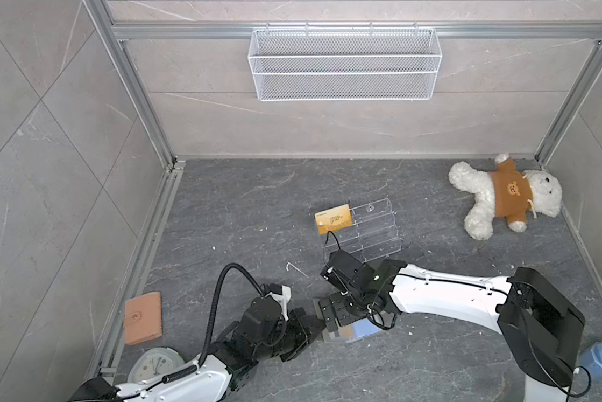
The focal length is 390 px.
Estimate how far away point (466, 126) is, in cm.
118.6
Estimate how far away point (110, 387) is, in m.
0.467
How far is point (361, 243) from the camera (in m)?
0.996
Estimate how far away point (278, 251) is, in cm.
102.0
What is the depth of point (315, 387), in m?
0.813
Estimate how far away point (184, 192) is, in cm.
115.2
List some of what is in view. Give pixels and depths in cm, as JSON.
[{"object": "white wire mesh basket", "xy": [278, 70], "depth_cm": 90.0}, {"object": "white teddy bear brown sweater", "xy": [511, 196], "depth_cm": 104.5}]
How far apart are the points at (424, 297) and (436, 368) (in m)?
0.352
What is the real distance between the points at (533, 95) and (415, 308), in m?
0.794
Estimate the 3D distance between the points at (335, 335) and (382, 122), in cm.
63.0
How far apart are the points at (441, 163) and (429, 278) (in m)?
0.703
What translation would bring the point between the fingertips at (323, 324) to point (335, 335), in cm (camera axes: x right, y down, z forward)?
2.6, 2.3, -0.5
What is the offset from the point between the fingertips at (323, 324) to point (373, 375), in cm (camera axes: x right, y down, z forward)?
10.6, 10.1, -2.3
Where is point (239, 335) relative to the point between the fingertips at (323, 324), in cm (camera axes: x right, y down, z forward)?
-13.9, -3.9, -17.4
